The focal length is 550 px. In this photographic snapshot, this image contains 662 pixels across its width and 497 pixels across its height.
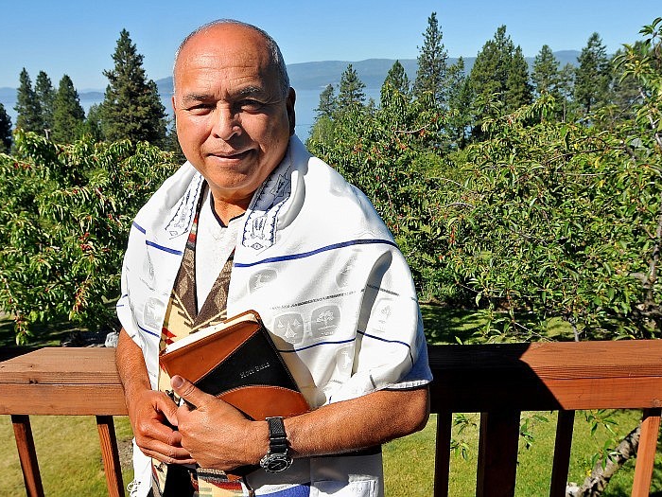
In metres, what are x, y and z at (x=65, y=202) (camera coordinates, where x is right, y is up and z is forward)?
(-3.26, 0.57, 6.69)

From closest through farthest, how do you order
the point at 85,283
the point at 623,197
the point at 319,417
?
the point at 319,417 → the point at 623,197 → the point at 85,283

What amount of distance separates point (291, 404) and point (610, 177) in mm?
3207

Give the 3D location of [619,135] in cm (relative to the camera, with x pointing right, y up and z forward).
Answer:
(200, 78, 384)

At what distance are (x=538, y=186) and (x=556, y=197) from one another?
166 millimetres

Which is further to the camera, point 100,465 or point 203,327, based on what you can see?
point 100,465

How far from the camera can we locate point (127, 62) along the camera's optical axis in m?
40.0

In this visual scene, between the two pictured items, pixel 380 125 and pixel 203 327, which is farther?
pixel 380 125

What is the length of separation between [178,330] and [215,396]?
0.71ft

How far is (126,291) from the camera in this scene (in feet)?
4.76

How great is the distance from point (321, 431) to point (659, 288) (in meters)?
3.10

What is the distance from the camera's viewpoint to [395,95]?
7661mm

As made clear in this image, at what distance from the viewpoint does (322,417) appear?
1062 mm

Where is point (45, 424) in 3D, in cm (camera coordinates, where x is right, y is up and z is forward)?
(-448, -276, 855)

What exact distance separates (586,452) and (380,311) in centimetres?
667

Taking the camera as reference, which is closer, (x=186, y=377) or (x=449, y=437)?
(x=186, y=377)

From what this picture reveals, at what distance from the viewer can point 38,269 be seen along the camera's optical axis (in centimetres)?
676

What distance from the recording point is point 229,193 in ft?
4.10

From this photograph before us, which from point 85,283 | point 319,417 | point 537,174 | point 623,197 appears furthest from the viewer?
point 85,283

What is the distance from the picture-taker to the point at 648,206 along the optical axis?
130 inches

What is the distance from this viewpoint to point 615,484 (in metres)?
5.68

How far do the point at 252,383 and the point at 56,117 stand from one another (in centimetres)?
5886

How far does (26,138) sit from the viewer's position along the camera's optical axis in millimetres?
6748
